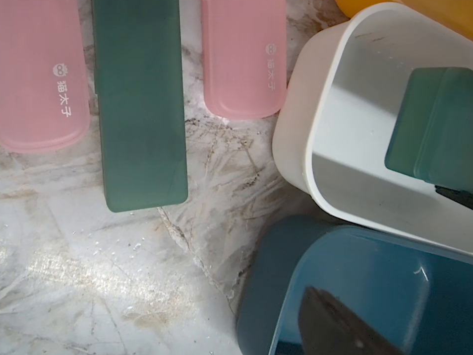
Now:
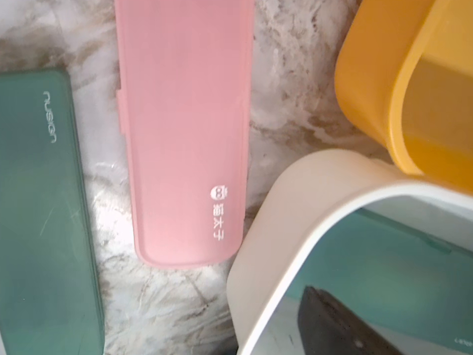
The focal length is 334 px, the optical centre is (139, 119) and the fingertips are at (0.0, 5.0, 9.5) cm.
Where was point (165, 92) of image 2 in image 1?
out of view
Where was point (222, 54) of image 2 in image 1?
out of view
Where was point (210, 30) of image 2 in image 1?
out of view
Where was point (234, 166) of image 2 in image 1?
[280, 28]
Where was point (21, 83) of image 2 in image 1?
out of view
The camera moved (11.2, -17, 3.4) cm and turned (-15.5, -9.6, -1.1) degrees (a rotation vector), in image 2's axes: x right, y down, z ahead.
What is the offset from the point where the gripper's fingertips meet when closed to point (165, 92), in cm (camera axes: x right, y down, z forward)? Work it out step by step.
Match in image 1: out of view, so can't triangulate
Estimated depth ≈ 19.0 cm
Right of the camera = (x − centre x) × depth / focal length = (165 − 139) × 19.0 / 334 = 1.5 cm
Down from the camera = (y − centre y) × depth / focal length = (92 − 119) × 19.0 / 334 = -1.5 cm
Offset = (right, down, depth) − fingertips = (1.5, -1.5, 19.0) − (0.0, 5.0, 9.5) = (1.5, -6.5, 9.5) cm
Would the fingertips close on that exact spot? no
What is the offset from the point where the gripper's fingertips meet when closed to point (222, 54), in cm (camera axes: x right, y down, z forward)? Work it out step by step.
Match in image 1: out of view, so can't triangulate
Estimated depth ≈ 18.3 cm
Right of the camera ≈ 4.6 cm
Down from the camera ≈ -3.3 cm
Offset = (right, down, depth) − fingertips = (4.6, -3.3, 18.3) − (0.0, 5.0, 9.5) = (4.6, -8.3, 8.8) cm
Would the fingertips close on that exact spot? no
